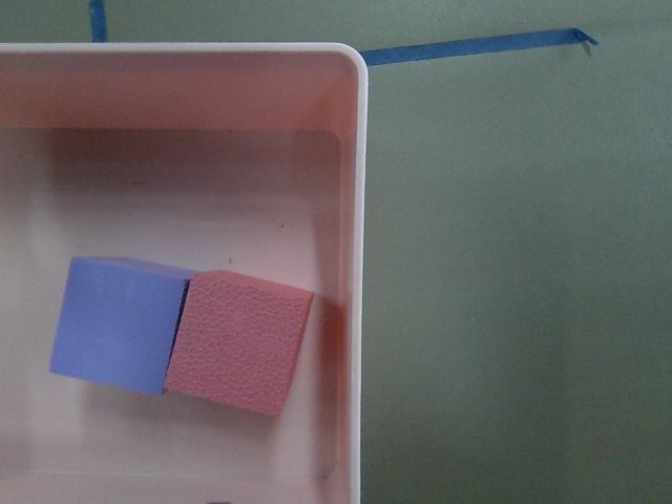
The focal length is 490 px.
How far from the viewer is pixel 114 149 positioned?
1.026ft

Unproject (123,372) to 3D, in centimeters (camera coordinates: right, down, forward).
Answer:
(-11.0, 6.3, 25.0)

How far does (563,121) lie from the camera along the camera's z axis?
1.025ft

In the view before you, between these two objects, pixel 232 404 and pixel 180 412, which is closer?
pixel 232 404

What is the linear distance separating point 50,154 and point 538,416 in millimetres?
355

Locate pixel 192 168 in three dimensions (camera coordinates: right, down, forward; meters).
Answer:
(-0.093, -0.053, 0.312)

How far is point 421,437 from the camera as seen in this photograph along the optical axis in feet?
1.016

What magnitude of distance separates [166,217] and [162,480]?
167mm

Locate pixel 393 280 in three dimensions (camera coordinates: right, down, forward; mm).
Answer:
(36, 20, 312)

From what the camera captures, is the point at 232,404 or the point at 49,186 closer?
the point at 232,404

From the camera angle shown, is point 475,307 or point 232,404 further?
point 475,307

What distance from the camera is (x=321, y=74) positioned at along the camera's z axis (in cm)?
23.0

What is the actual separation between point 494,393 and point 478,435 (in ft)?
0.094

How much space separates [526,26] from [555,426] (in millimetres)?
258

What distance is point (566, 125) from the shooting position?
31.2 cm

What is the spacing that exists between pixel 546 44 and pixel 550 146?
66mm

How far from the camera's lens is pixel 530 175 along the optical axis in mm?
312

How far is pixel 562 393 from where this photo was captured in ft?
1.016

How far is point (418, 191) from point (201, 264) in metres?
0.147

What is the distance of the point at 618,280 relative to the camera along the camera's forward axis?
1.019ft

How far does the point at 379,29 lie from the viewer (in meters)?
0.315
